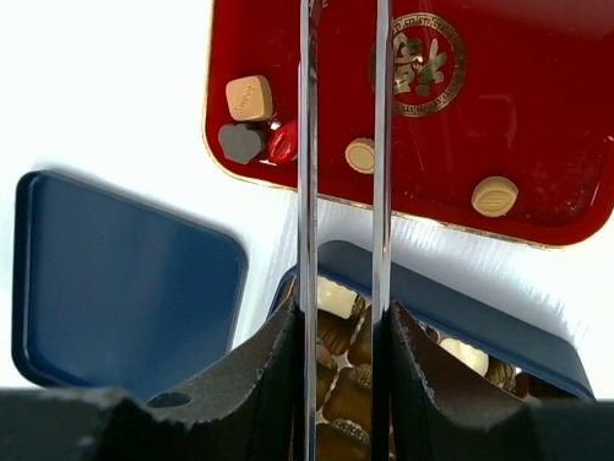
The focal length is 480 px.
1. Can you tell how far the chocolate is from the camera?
10.3 inches.
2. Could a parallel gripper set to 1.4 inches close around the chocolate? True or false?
True.
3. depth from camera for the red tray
10.1 inches.
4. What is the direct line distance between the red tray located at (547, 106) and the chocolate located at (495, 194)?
2.1 inches.
